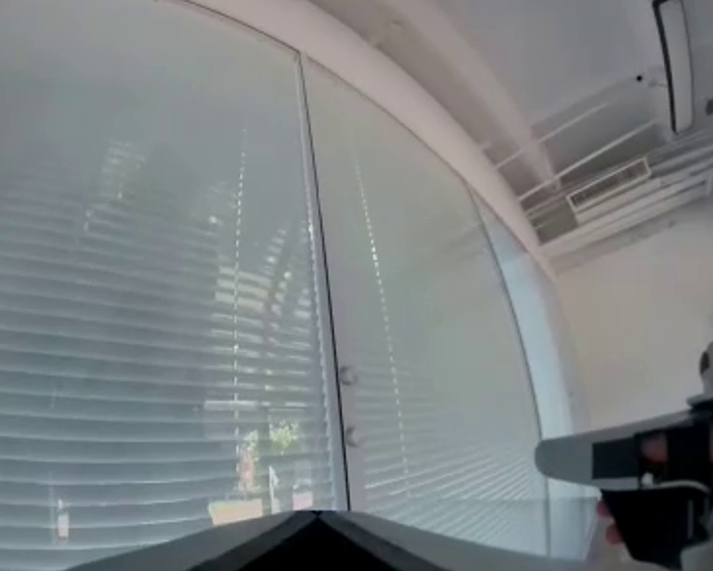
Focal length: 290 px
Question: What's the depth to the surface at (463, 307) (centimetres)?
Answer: Approx. 104.5 centimetres

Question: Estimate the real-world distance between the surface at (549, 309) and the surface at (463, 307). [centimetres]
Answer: Approx. 199.8 centimetres

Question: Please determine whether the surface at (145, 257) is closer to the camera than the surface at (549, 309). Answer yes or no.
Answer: Yes

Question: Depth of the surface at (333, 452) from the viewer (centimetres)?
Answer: Approx. 42.3 centimetres

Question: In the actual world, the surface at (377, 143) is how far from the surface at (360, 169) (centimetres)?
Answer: Approx. 30.4 centimetres

